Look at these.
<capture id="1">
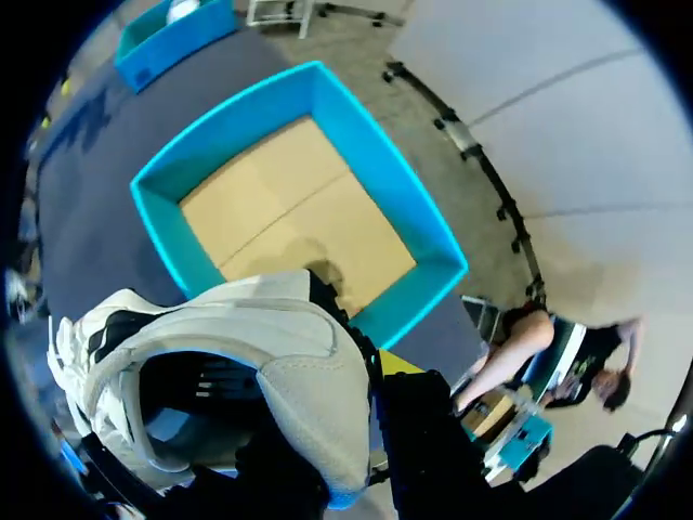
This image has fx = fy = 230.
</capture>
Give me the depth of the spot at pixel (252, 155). 32.6 cm.
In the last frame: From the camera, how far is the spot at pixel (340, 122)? It's roughly 29.1 cm from the lens.
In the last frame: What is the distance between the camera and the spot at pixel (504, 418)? Roughly 91.0 cm from the viewpoint.
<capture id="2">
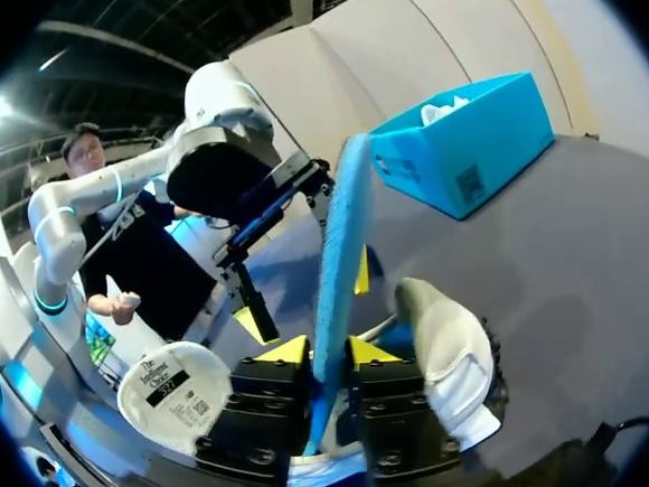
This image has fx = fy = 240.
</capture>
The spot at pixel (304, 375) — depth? The depth is 8.5 cm.
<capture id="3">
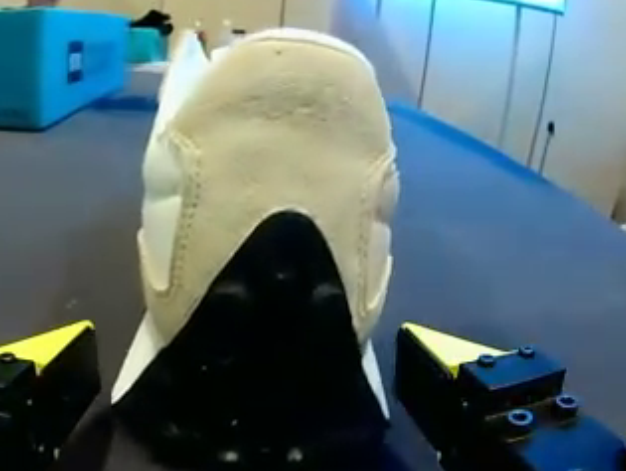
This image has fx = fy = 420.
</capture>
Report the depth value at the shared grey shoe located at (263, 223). It's 8.7 cm away.
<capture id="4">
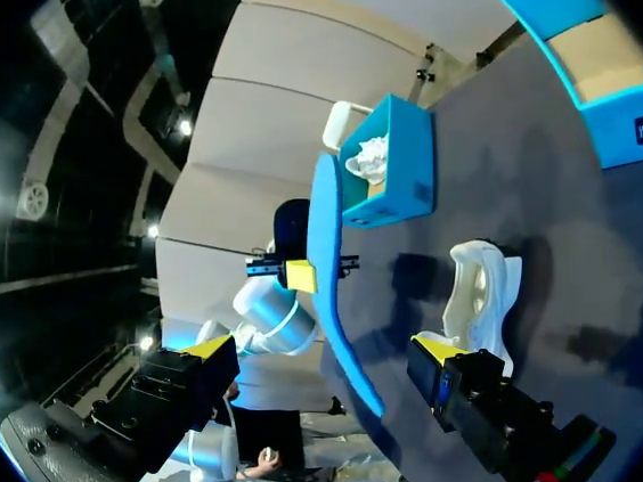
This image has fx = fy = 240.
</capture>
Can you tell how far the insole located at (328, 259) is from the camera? Approximately 17.1 cm.
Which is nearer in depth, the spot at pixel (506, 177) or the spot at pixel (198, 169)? Pretty sure it's the spot at pixel (506, 177).
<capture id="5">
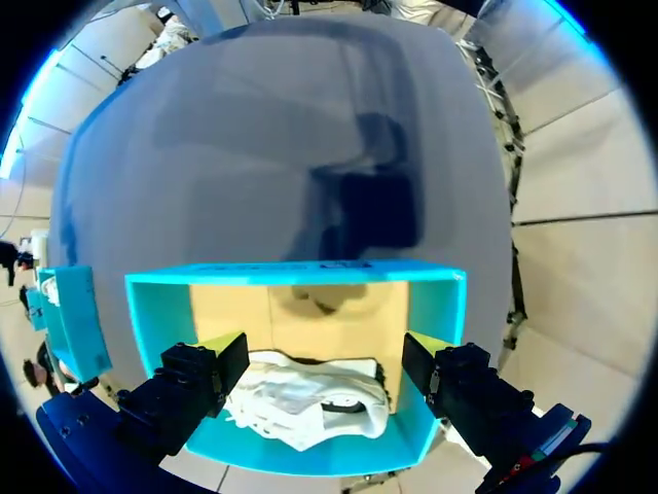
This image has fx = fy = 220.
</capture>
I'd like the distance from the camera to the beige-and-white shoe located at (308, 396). Roughly 22.3 cm.
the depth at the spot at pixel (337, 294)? Somewhere near 31.2 cm.
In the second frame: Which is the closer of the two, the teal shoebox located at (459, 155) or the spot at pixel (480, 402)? Going with the spot at pixel (480, 402).
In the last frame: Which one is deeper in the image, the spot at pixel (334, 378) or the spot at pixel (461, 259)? That's the spot at pixel (461, 259).
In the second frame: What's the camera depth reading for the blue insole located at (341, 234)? The camera is 7.9 cm from the blue insole located at (341, 234).
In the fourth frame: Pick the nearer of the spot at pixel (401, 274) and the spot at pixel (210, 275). Going with the spot at pixel (401, 274).
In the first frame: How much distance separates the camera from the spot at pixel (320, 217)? The spot at pixel (320, 217) sits about 36.7 cm away.
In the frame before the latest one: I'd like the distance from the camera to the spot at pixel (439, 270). 47.0 cm from the camera.
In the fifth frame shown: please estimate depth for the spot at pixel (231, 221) 31.4 cm from the camera.
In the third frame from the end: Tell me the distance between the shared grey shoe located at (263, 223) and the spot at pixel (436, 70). It's about 231.7 cm.
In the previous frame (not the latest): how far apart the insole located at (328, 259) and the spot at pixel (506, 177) About 38.6 cm.
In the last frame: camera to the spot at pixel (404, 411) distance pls Close to 27.8 cm.
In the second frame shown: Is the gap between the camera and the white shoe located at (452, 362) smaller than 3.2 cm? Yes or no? no
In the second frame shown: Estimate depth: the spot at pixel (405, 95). Depth: 150.5 cm.
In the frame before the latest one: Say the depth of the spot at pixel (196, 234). 159.6 cm.
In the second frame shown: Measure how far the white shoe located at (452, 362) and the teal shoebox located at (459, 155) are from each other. Around 27.0 cm, point to point.
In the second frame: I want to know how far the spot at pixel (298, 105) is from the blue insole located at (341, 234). Best guess: 165.1 cm.
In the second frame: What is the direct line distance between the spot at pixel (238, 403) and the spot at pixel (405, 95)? My estimate is 199.7 cm.
